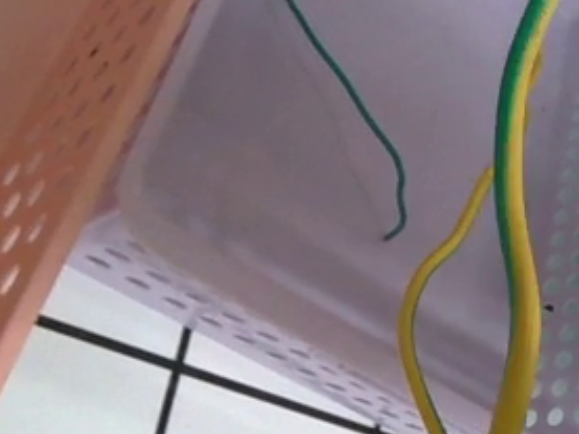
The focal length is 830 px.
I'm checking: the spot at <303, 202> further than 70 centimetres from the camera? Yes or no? no
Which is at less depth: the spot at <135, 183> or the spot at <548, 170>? the spot at <135, 183>
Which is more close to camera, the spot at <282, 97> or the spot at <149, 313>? the spot at <149, 313>
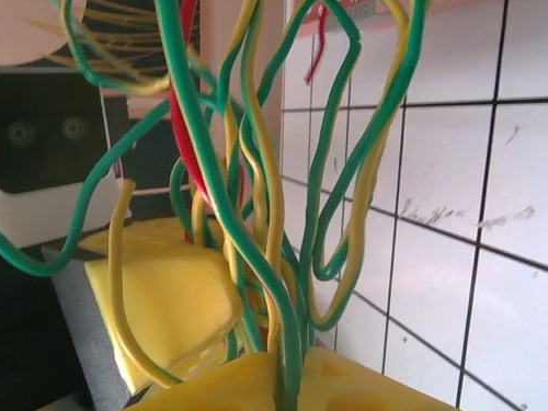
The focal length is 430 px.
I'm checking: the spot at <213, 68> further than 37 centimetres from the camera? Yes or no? yes
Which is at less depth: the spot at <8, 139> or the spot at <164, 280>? the spot at <164, 280>
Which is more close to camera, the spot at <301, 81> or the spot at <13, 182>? the spot at <13, 182>
